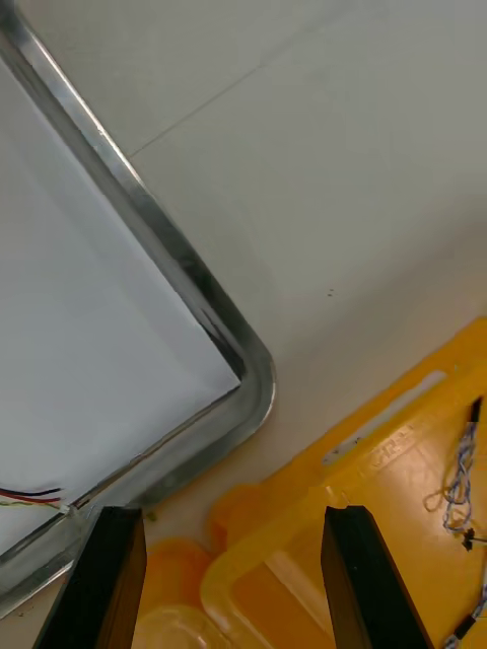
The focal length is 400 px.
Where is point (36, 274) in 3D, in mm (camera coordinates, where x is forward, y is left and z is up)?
(237, 118, 30)

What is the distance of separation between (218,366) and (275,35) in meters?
0.203

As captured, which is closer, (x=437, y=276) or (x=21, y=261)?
(x=21, y=261)

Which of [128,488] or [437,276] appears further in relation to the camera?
[437,276]

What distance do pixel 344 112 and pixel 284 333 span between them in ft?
0.469

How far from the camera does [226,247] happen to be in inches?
9.83

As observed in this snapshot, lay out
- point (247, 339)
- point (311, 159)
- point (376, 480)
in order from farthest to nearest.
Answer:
point (376, 480), point (311, 159), point (247, 339)

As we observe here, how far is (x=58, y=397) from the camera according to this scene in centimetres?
24.7

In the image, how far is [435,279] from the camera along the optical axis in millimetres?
267

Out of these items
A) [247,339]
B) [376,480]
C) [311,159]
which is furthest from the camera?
[376,480]

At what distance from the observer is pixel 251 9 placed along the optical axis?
9.16 inches

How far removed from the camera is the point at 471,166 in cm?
26.0

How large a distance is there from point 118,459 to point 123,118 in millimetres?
209

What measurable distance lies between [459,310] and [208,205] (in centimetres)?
18.3

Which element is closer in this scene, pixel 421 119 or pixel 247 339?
pixel 247 339

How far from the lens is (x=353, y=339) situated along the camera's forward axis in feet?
0.875

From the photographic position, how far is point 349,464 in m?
0.206

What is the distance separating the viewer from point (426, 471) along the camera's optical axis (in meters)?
0.281

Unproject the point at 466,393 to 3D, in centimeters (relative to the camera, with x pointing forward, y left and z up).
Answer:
(20.8, -12.1, -3.7)

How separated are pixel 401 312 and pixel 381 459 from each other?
0.346 feet

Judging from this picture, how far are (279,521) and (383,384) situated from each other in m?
0.120

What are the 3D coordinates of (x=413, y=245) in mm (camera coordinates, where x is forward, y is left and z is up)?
(263, -118, 52)

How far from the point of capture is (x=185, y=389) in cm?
25.4
